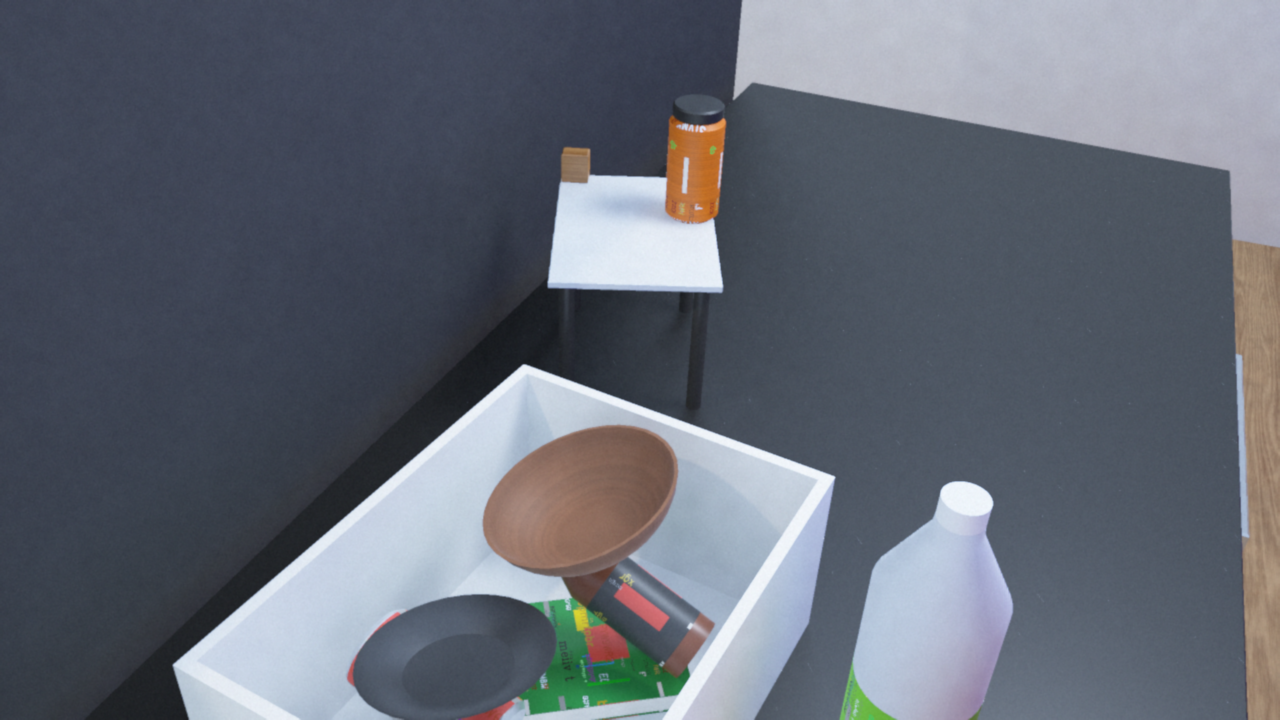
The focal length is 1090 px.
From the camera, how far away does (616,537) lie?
33.56 inches

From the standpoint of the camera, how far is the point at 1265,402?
284.2cm

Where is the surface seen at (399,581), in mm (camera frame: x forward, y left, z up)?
(894, 197, -182)

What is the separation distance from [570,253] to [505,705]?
0.530 m

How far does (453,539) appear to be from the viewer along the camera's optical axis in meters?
0.953

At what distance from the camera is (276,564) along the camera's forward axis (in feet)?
3.303

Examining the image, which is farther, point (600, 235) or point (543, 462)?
point (600, 235)

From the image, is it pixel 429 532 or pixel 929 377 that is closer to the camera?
pixel 429 532

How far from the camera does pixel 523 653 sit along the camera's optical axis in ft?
2.498

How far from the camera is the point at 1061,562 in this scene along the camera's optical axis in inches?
41.25

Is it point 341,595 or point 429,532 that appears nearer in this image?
point 341,595

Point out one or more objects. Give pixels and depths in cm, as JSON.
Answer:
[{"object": "plate", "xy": [454, 657], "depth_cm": 77.0}, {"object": "block", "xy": [575, 165], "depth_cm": 129.2}]

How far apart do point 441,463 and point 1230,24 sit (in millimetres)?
3272

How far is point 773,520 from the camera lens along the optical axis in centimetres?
91.9

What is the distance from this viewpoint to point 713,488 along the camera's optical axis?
936 mm

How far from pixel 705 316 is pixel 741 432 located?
0.138 m

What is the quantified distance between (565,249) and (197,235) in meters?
0.395

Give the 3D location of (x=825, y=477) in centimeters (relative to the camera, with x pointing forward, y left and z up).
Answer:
(87.6, -14.9, -9.4)
